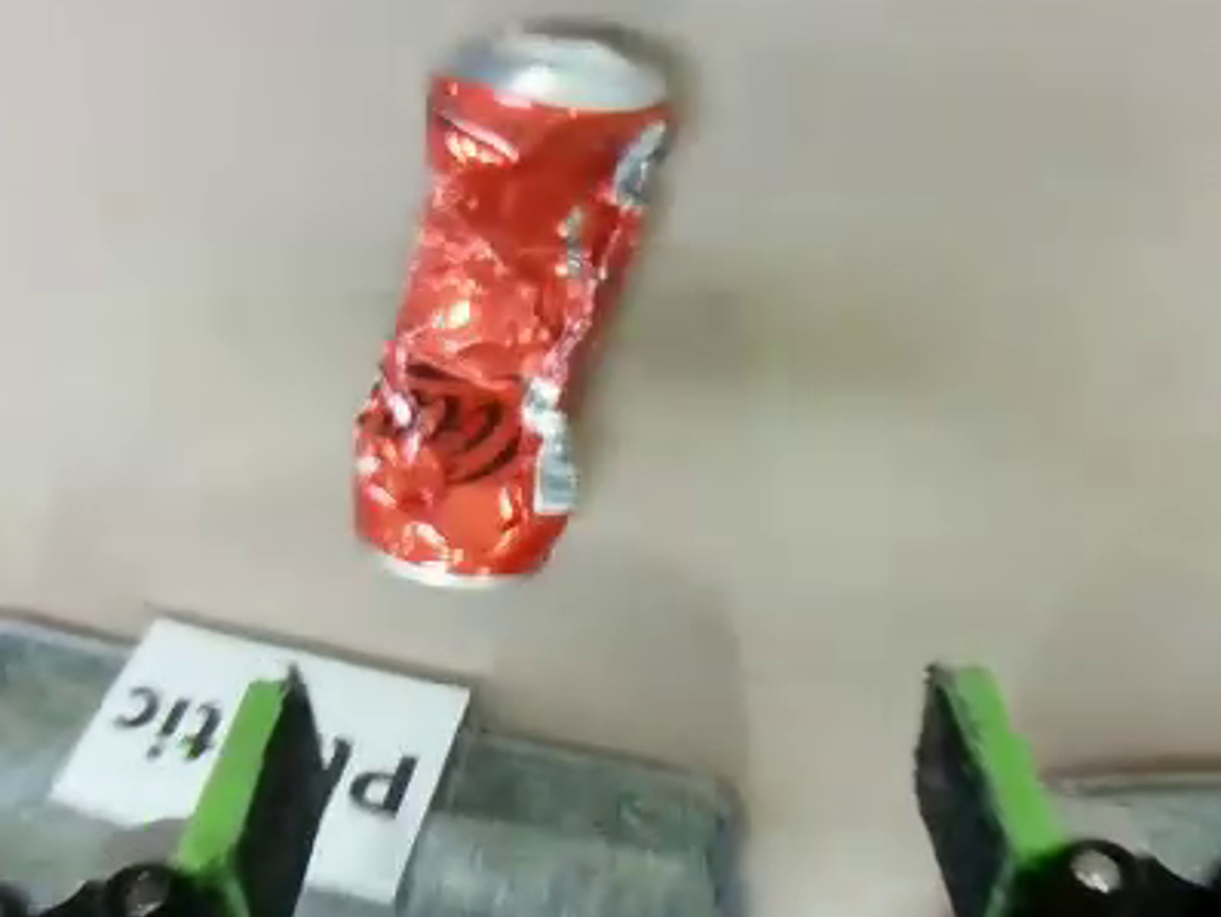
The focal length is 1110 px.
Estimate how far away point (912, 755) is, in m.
0.309
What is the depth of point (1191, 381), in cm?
25.4
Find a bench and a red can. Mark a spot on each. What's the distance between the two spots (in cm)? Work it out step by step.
Bench: at (1145, 207), depth ≈ 24.2 cm
Red can: at (504, 311), depth ≈ 24.7 cm
Difference in the image plane ≈ 15.6 cm
Depth difference = 24.7 − 24.2 = 0.5 cm
Total distance = √(difference in the image plane² + depth difference²) = √(15.6² + 0.5²) = 15.6 cm
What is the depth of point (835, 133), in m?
0.253
